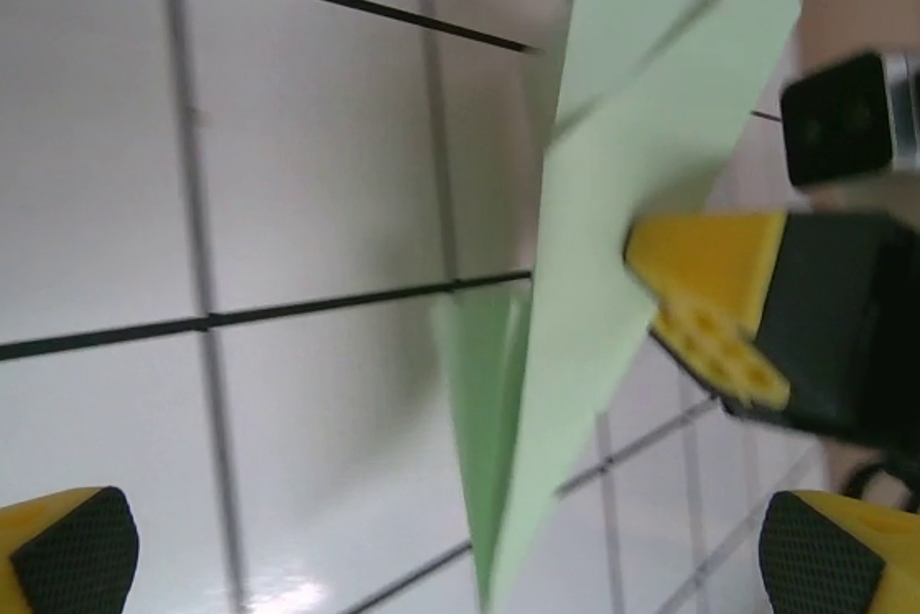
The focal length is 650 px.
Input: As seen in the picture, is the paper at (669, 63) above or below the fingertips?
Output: Above.
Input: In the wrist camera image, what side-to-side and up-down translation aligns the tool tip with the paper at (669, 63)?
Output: 6.3 centimetres to the right and 4.6 centimetres up.
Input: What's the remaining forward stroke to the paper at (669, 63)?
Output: 12.3 centimetres.
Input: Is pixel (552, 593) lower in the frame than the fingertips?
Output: Yes.
